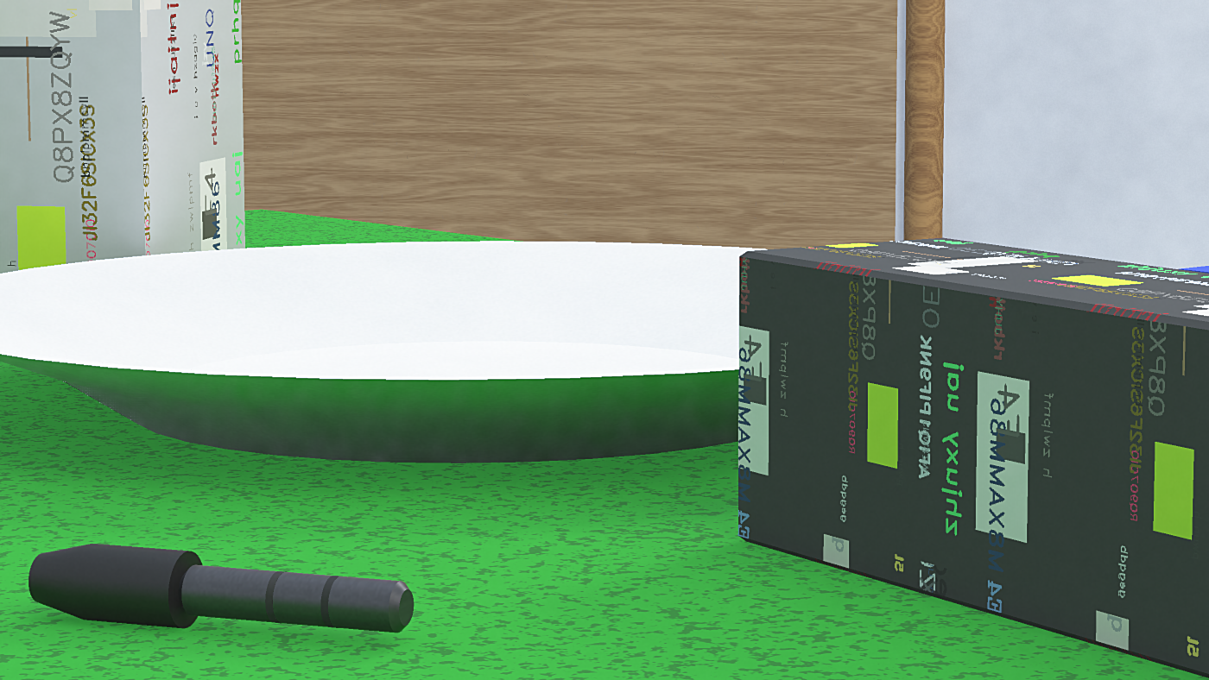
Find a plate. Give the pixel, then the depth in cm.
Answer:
[398, 335], 62.5 cm

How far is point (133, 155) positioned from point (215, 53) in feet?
0.16

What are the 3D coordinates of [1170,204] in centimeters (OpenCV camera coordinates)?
(39.7, -9.5, 216.0)

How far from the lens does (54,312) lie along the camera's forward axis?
59.1 cm

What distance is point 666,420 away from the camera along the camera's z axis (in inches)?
19.69

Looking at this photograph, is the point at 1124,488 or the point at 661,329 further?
the point at 661,329

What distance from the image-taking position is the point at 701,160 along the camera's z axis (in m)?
4.13

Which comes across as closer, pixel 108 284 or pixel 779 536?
pixel 779 536

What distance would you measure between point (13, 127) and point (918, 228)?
1583 millimetres

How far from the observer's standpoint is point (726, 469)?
1.637 ft

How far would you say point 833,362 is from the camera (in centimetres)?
41.6

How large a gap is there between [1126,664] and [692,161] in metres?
3.77

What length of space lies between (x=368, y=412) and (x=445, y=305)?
15.3cm

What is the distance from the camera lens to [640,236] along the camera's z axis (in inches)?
163.75

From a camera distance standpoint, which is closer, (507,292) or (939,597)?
(939,597)

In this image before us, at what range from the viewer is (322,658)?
369 mm

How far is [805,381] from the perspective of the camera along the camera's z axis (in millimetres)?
422

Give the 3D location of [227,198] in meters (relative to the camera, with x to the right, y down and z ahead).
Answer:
(-0.085, -0.032, 0.691)
